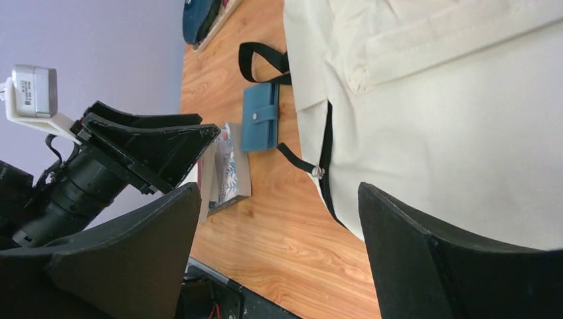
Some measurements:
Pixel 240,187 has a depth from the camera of 44.7cm.
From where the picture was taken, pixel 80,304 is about 6.3cm away.
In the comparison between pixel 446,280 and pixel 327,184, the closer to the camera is pixel 446,280.
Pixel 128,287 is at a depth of 8.1cm.
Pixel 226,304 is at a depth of 47.1cm.
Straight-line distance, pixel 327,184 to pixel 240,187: 18.8cm.
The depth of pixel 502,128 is 20.0cm.
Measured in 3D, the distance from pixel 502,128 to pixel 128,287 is 24.2cm.
